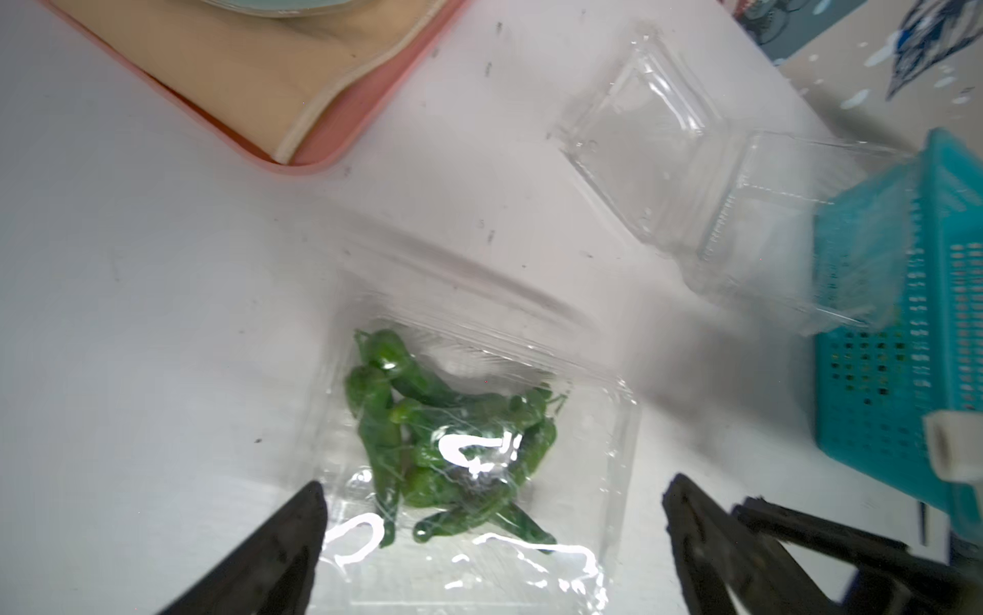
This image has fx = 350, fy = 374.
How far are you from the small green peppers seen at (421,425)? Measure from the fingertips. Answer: 9.0 centimetres
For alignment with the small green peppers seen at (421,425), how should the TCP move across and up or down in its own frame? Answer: left: 3.5 centimetres and down: 4.5 centimetres
